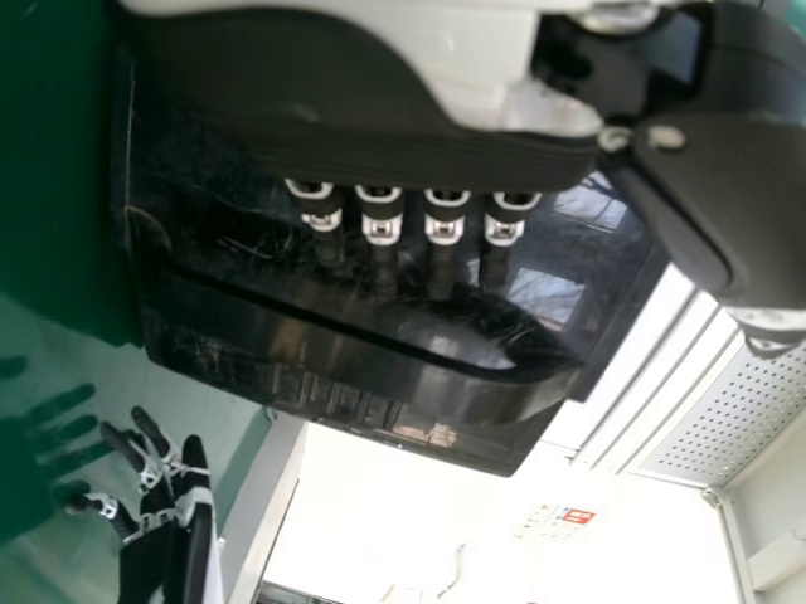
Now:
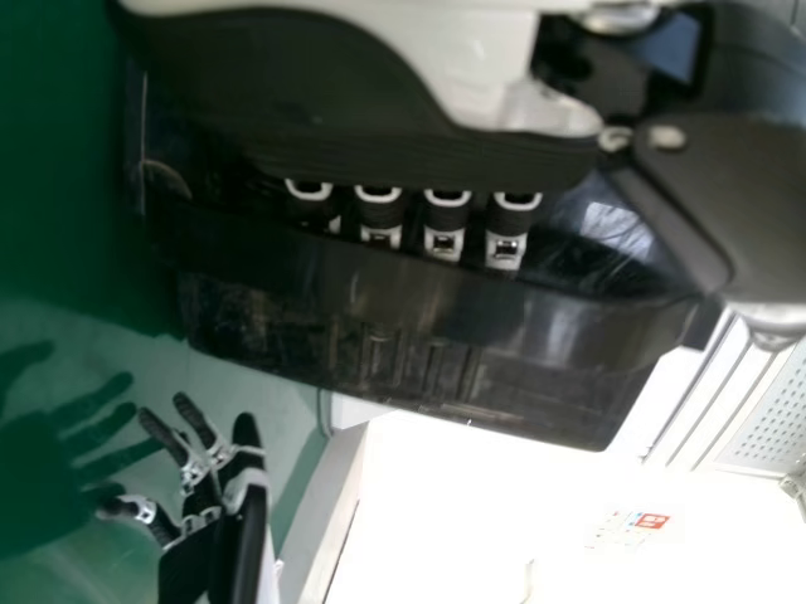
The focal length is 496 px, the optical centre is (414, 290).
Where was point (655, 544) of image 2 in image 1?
[581, 537]
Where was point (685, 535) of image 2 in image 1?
[609, 532]
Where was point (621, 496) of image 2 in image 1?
[549, 492]
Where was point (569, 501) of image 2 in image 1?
[499, 493]
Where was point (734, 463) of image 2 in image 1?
[658, 471]
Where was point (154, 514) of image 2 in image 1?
[116, 510]
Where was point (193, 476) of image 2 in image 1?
[149, 480]
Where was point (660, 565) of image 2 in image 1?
[584, 558]
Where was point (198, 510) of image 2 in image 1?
[154, 509]
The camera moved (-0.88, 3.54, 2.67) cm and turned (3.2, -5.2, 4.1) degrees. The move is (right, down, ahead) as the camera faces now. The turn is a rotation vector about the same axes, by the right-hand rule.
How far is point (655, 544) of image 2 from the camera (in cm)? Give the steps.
Same point in image 1: (581, 537)
Lens distortion: too large to triangulate
Depth by eye ≈ 78.0 cm
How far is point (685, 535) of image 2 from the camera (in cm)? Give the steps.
Same point in image 1: (609, 532)
Lens distortion: too large to triangulate
Depth by eye ≈ 75.7 cm
